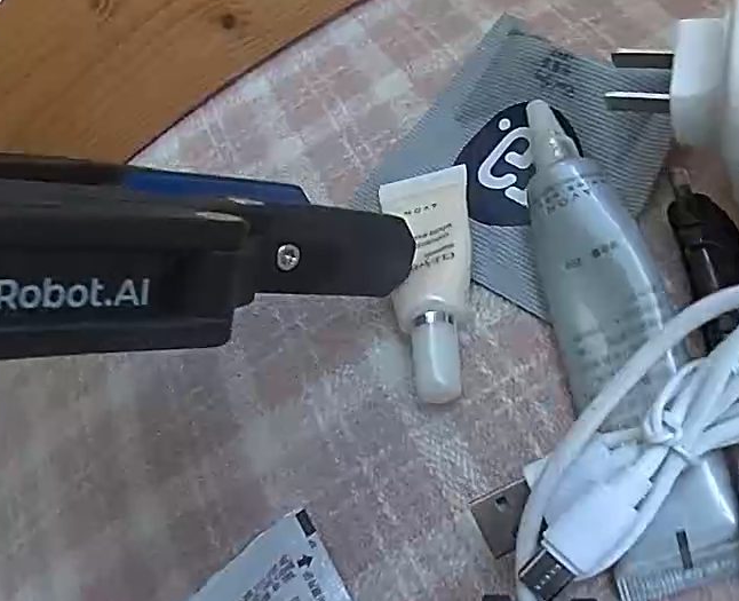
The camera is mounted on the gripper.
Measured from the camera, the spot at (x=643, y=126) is 15.3 centimetres away.
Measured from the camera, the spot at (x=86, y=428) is 20.7 centimetres away.
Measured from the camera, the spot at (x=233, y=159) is 23.8 centimetres away.
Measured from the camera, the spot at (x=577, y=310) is 14.3 centimetres away.
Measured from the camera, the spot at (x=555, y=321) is 14.9 centimetres away.
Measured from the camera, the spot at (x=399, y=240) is 15.7 centimetres away.
